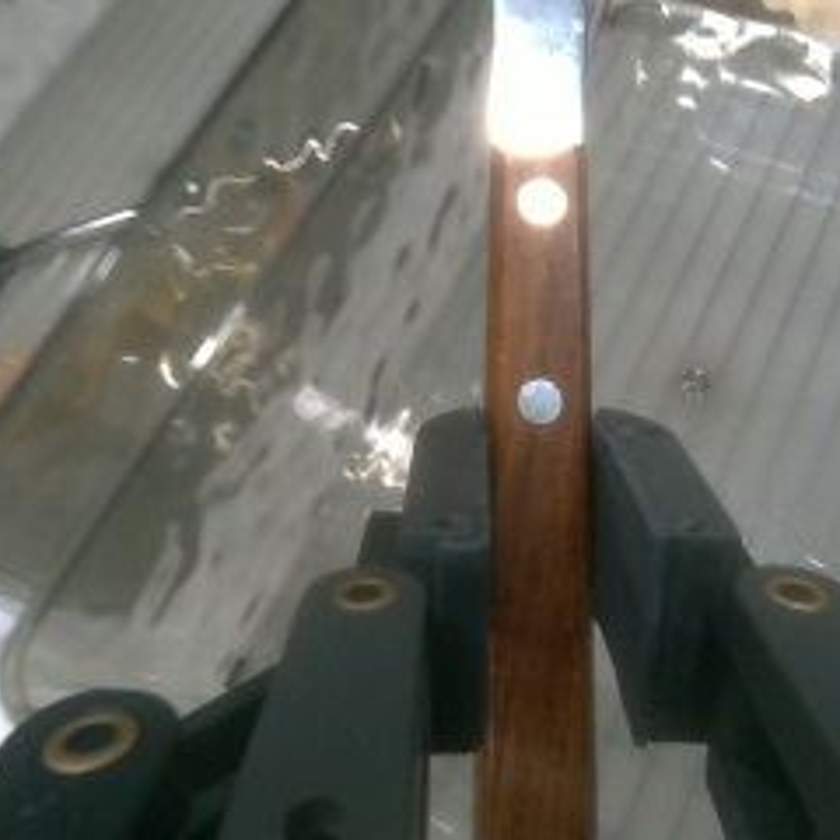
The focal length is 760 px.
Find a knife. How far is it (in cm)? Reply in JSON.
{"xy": [537, 330], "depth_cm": 8.8}
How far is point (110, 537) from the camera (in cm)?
13.2
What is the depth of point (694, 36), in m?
0.248
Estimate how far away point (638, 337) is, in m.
0.210
